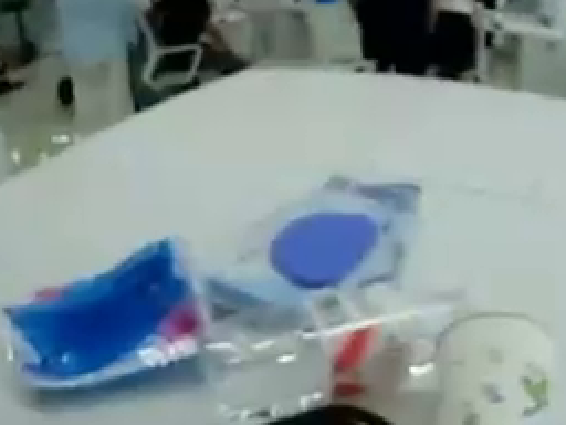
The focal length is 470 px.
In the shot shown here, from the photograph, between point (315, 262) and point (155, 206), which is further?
point (155, 206)

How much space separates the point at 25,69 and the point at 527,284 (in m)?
5.514

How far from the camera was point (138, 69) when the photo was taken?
3.064 metres

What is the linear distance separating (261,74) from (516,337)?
41.58 inches

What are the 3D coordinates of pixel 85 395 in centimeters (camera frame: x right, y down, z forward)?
(-12.5, 11.2, 25.9)

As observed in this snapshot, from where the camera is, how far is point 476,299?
1.043ft

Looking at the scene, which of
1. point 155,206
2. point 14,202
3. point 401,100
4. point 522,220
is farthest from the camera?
point 401,100

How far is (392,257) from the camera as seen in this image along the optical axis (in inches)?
14.26

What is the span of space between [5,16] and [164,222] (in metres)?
5.327

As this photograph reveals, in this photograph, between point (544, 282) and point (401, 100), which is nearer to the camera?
point (544, 282)

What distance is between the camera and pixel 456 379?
19.4 cm

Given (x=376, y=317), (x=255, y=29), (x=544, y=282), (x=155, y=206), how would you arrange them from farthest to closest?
(x=255, y=29), (x=155, y=206), (x=544, y=282), (x=376, y=317)

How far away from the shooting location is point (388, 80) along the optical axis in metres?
1.015

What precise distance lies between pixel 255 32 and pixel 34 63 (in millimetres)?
2779

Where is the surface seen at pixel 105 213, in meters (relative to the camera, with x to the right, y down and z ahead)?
(-0.195, -0.002, 0.490)

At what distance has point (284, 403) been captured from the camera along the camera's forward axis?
243 mm

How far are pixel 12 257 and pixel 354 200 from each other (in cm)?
34.8

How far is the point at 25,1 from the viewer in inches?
171.61

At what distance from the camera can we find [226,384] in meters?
0.255

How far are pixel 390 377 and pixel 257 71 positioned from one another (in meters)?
1.052

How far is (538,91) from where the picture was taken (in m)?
2.628

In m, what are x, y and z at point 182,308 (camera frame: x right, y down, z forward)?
(-0.063, 0.060, 0.287)

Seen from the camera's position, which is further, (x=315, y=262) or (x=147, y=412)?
(x=315, y=262)
